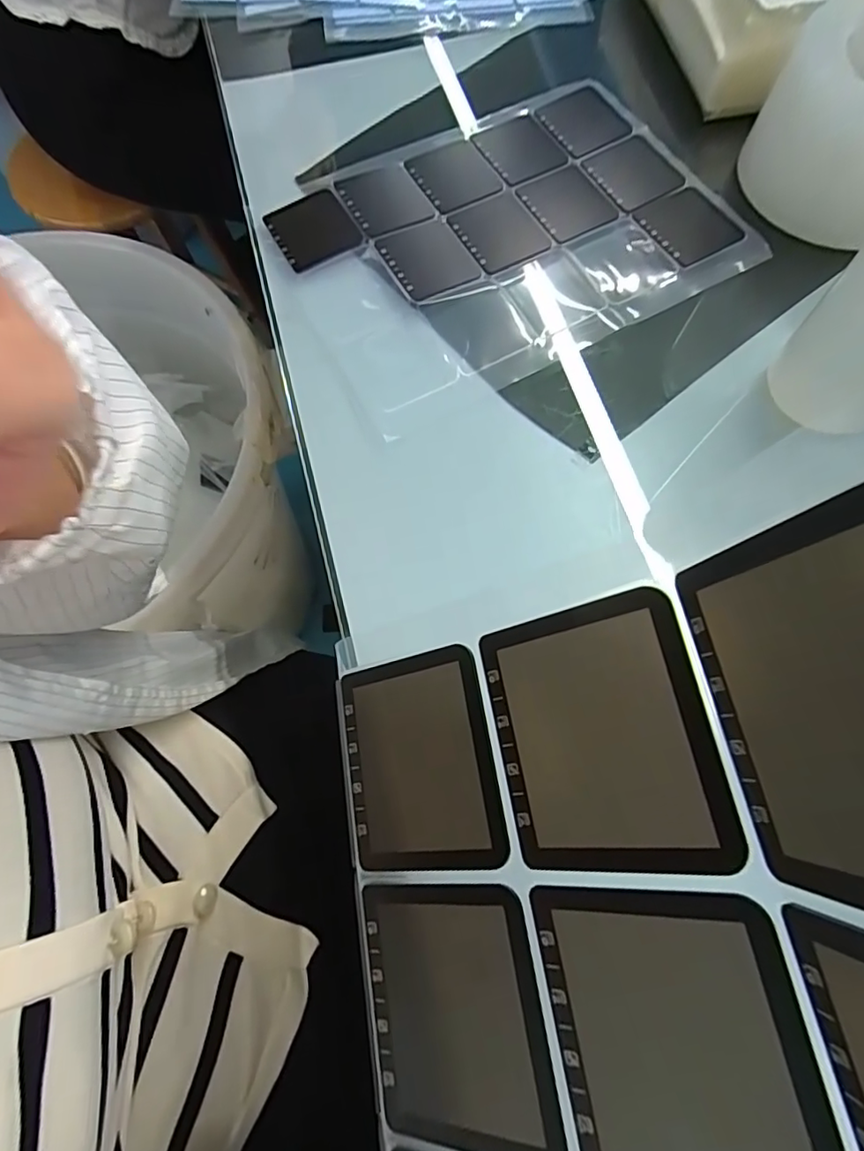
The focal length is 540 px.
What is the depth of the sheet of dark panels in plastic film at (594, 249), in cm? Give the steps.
Edges: (336, 182), (769, 257)
True span ~ 28.2 cm
Span in pixels = sqrt((769 - 336)**2 + (257 - 182)**2) = 439 px
Distance from the camera = focal length * true span / span in pixels = 540 * 28.2 / 439 = 34.7 cm
